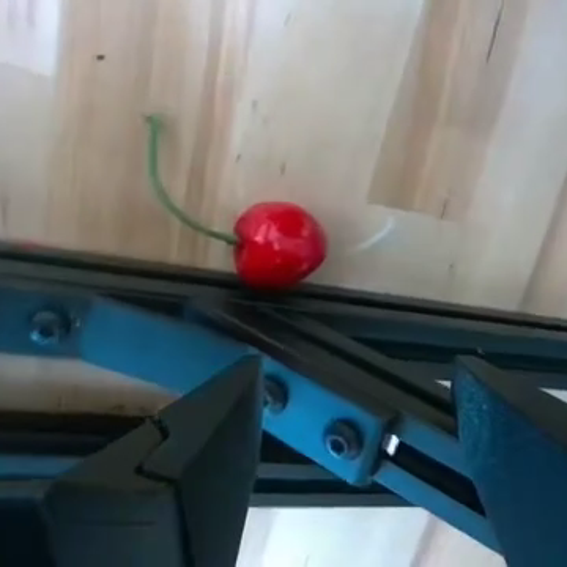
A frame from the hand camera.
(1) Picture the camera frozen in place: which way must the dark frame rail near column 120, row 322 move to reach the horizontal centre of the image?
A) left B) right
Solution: B) right
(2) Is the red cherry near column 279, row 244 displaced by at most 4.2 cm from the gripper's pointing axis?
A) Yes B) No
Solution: A) Yes
